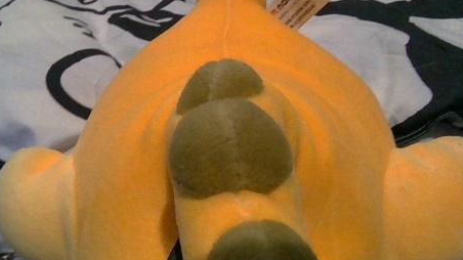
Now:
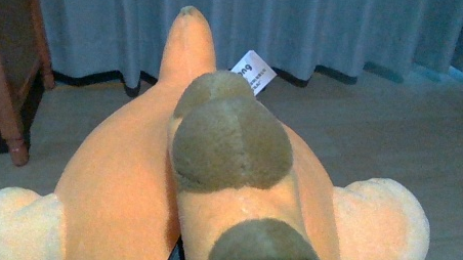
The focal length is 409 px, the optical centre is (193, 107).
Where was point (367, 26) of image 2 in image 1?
hidden
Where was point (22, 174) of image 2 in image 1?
hidden
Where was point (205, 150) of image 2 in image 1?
moved
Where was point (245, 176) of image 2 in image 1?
moved
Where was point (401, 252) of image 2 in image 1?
moved
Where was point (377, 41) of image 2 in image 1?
hidden
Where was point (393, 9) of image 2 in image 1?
hidden
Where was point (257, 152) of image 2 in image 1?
moved
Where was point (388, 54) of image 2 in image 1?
hidden
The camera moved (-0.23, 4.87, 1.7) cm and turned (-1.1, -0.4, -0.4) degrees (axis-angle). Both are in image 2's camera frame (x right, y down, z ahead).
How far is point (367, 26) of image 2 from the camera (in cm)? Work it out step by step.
Match in image 1: hidden, so can't triangulate
Depth by eye ≈ 121.0 cm
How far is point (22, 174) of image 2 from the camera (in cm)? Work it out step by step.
Match in image 1: hidden, so can't triangulate
Depth by eye ≈ 88.9 cm
